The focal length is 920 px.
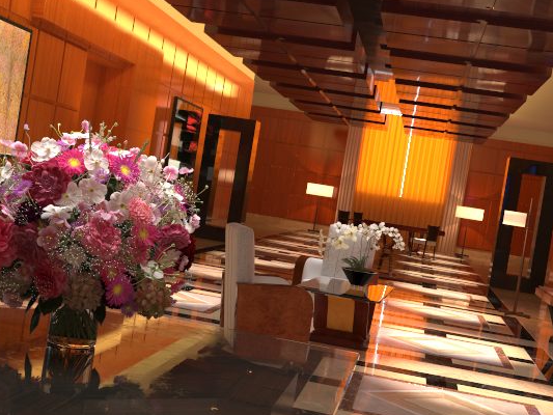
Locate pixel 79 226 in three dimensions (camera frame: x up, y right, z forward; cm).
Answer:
(-5, -52, 240)

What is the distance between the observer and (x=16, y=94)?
1006 centimetres

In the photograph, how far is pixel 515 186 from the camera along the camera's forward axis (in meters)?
17.5

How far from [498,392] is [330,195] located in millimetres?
21784

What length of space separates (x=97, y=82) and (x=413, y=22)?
17.8 ft

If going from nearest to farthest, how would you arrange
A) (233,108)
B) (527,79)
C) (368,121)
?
(527,79), (233,108), (368,121)

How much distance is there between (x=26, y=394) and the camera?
2.05m

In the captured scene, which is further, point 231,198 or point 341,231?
point 231,198

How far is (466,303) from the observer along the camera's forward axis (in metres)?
13.6

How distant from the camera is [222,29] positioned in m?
13.0

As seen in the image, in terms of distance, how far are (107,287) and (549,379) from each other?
6367mm

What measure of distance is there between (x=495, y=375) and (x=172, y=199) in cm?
560

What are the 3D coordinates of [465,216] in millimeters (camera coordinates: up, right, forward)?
(-265, 5691, 27877)

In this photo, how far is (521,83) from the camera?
13.3 metres

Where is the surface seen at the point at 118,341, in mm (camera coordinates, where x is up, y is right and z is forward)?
(-414, -486, 2820)

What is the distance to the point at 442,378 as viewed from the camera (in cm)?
724

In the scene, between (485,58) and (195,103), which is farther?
(195,103)

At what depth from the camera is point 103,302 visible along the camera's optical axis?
8.28 feet

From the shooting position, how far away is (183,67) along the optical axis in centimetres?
1666

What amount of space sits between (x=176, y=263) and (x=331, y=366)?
0.68 meters

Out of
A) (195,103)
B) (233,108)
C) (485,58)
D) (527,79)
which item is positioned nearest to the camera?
(485,58)

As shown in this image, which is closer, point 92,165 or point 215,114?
point 92,165

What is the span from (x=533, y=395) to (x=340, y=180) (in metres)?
22.4
